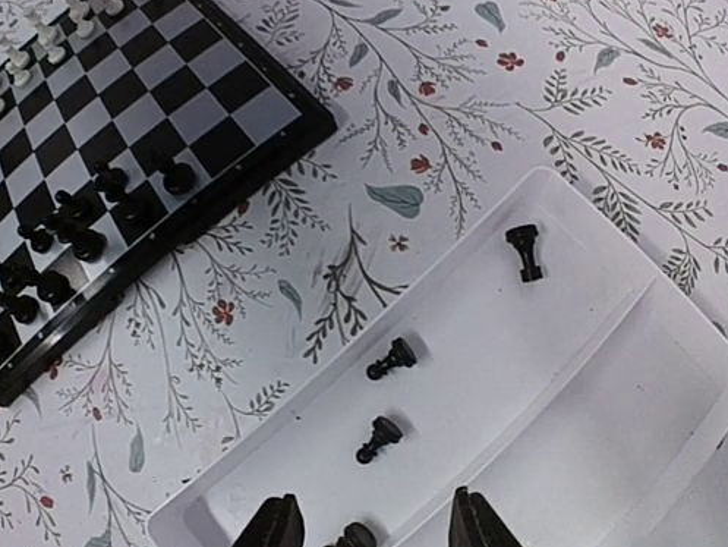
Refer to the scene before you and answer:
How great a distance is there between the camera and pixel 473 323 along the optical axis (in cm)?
24.8

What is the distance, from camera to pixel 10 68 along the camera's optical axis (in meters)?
0.313

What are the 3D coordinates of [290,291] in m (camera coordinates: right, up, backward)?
(-0.039, -0.009, -0.265)

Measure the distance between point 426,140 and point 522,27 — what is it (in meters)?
0.119

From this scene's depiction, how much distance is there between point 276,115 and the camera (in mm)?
281

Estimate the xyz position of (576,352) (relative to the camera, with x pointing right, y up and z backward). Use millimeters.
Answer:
(108, -41, -236)

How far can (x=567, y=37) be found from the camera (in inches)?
11.78

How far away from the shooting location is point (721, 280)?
0.239m

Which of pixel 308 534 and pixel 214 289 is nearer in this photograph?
pixel 308 534

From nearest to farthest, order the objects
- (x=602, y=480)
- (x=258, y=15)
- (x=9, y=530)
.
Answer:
(x=602, y=480) < (x=9, y=530) < (x=258, y=15)

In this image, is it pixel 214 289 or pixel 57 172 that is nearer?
pixel 214 289

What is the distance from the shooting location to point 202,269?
0.274 m

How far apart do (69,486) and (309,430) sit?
0.155 meters

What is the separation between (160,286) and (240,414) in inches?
3.50

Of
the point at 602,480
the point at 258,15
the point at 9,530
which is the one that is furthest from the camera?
the point at 258,15

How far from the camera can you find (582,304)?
0.799 ft

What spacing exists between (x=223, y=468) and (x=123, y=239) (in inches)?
5.52

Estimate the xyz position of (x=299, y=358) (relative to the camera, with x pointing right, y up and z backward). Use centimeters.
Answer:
(-3.3, -4.4, -25.4)

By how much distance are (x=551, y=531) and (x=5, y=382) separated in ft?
1.052

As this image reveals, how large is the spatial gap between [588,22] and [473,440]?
0.290 m

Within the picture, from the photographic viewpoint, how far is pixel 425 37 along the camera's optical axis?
309mm

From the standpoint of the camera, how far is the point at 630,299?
240 mm

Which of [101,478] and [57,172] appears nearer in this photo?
[101,478]
